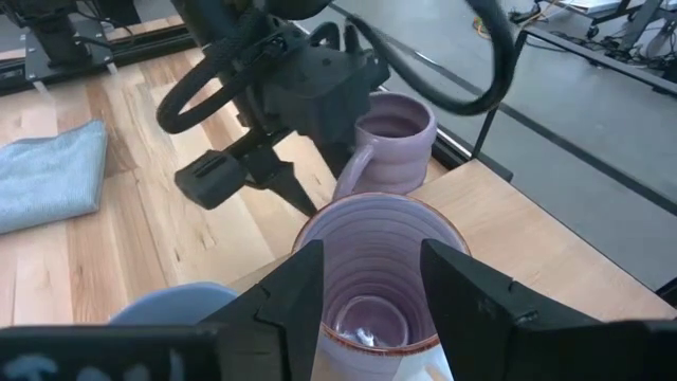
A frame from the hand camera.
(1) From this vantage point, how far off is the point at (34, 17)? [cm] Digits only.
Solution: 50.2
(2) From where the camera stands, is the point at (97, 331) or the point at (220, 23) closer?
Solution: point at (97, 331)
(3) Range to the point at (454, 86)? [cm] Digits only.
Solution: 216.9
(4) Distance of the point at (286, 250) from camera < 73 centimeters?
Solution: yes
